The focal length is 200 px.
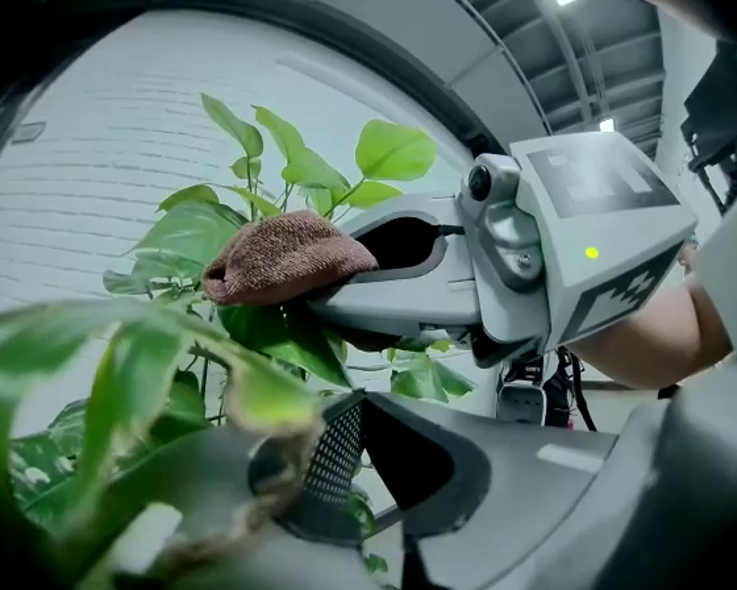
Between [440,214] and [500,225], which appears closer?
[500,225]

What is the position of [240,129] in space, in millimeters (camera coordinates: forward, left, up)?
(252, 224, 291)

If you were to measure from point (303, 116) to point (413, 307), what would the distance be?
1.208 meters

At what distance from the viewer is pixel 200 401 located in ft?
0.482

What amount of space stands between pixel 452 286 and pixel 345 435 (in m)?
0.090

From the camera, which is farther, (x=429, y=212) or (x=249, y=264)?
(x=429, y=212)

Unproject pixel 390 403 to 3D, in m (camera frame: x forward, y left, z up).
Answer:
(0.072, -0.009, -0.042)

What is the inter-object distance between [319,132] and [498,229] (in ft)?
3.708

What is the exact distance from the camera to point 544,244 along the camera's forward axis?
0.086m

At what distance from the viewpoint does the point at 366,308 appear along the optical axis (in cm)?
11.3

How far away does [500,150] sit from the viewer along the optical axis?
190.8cm

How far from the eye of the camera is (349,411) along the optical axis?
7.1 centimetres

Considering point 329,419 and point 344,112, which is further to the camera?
point 344,112

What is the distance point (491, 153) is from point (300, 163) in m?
2.877

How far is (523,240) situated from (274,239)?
13.7 centimetres

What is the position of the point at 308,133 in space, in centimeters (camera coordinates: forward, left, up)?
(80.1, 29.3, 79.8)

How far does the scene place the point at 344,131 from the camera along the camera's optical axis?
0.928m

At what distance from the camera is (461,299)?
102 millimetres

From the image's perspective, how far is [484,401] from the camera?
1468mm

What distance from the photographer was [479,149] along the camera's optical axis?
198.2 cm

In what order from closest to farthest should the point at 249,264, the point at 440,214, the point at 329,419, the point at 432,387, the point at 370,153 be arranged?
the point at 329,419 → the point at 249,264 → the point at 440,214 → the point at 370,153 → the point at 432,387

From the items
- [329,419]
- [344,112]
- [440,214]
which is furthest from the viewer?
[344,112]

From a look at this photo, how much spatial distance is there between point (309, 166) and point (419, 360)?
0.415 metres
